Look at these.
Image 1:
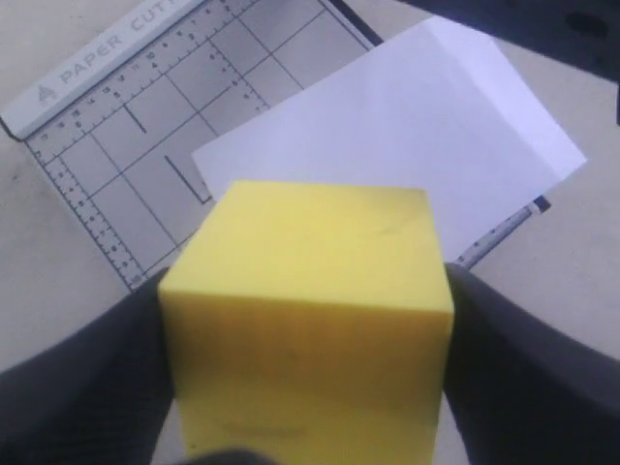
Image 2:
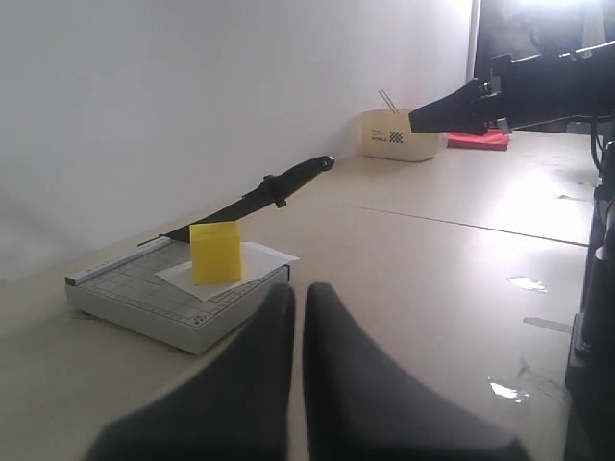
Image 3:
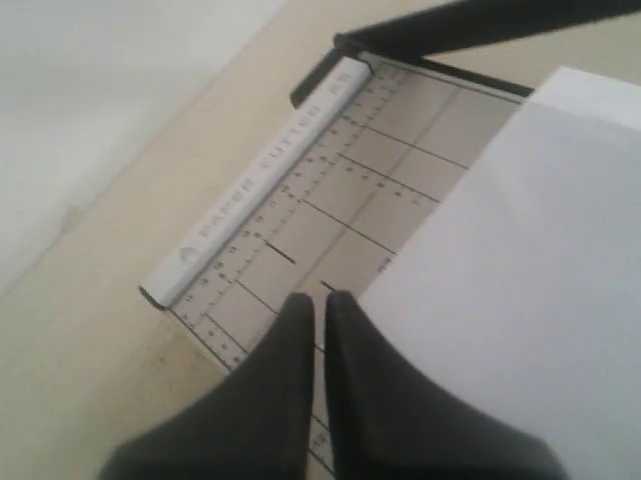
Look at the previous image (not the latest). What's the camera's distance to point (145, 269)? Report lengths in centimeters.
62.7 cm
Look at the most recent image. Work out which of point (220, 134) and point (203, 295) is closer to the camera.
point (203, 295)
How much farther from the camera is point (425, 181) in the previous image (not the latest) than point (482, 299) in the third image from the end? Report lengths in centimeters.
106.6 cm
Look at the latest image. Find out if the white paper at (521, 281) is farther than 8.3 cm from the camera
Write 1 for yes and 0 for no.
1
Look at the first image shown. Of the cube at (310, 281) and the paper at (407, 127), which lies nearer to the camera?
the cube
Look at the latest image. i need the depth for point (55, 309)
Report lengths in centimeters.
32.2 cm
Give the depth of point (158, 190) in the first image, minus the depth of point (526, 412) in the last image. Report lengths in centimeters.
8.2 cm
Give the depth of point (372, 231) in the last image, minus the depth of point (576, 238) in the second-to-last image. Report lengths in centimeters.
-57.5 cm
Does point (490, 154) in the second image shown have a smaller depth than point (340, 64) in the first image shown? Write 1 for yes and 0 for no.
0
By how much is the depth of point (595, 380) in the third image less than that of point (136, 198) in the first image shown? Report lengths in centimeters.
8.5 cm
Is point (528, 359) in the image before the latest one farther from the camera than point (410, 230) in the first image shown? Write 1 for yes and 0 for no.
1
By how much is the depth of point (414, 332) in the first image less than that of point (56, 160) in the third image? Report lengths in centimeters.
23.6 cm
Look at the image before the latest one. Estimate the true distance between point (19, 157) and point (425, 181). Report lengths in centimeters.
86.7 cm
